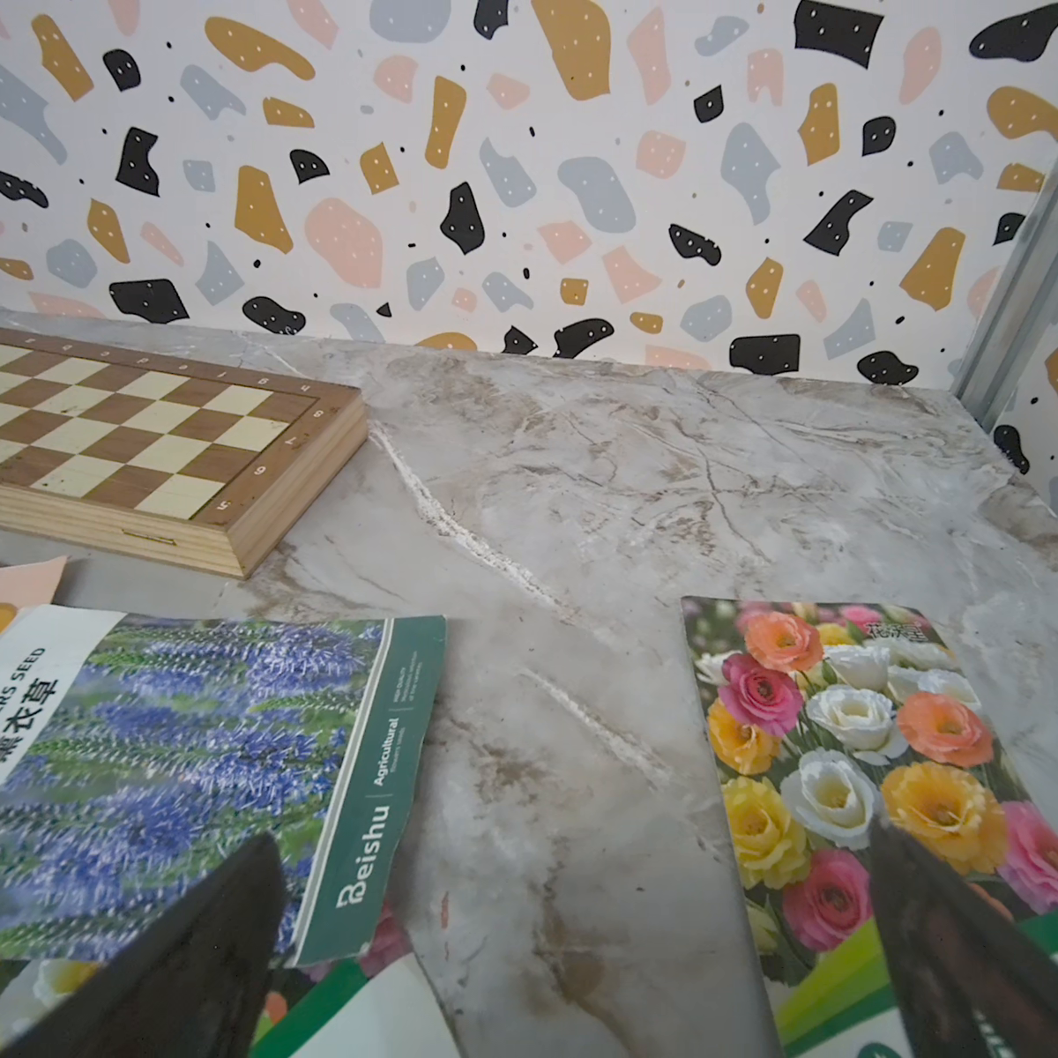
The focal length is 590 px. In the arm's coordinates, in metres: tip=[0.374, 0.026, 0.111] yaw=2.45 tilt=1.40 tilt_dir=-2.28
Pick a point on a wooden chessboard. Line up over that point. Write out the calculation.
Wooden chessboard: pixel (65, 431)
Spot straight below the gripper: (552, 1056)
Offset right in the image ≈ -0.249 m
Offset up in the image ≈ 0.209 m
Image right, in the arm's axes = (cos(yaw), sin(yaw)) = (cos(2.45), sin(2.45)) = (-0.770, 0.638)
Image up, in the arm's axes = (-sin(yaw), cos(yaw)) = (-0.638, -0.770)
Move = offset right × image right + offset up × image up = -0.249 × (-0.770, 0.638) + 0.209 × (-0.638, -0.770) = (0.058, -0.320) m
Target = tip + move = (0.374, 0.026) + (0.058, -0.320) = (0.432, -0.294) m
Distance to move = √(0.058² + (-0.320)²) = 0.325 m
Lined up before moving (within 0.02 m)? 0.325 ≥ 0.02, so no
